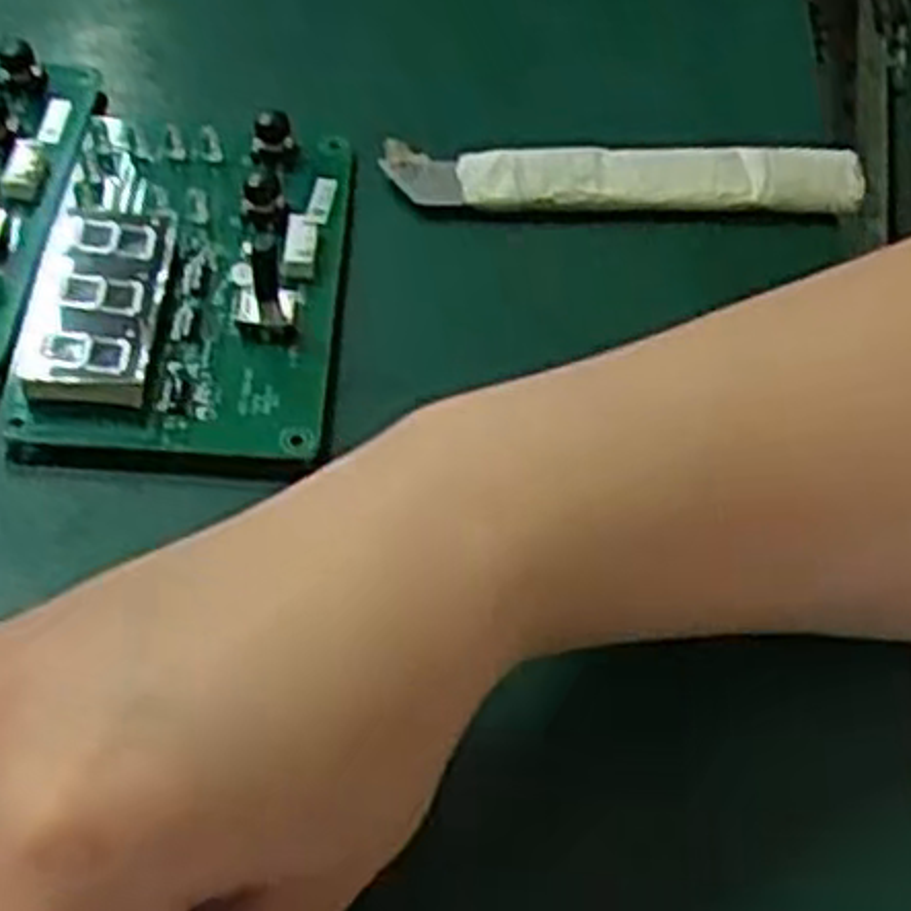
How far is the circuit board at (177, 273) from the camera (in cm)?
34.7
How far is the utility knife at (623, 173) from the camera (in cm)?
38.4
